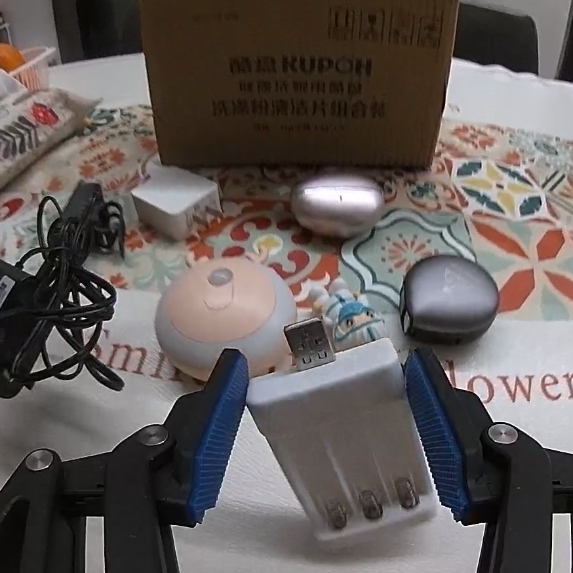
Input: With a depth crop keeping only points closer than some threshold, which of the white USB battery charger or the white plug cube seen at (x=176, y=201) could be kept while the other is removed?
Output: the white USB battery charger
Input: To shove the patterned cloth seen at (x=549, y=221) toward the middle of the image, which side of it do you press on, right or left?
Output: right
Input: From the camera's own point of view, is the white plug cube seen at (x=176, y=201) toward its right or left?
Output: left
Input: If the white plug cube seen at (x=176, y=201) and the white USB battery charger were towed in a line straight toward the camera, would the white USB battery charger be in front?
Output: yes
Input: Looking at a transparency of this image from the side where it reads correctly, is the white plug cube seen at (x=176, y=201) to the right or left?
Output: left
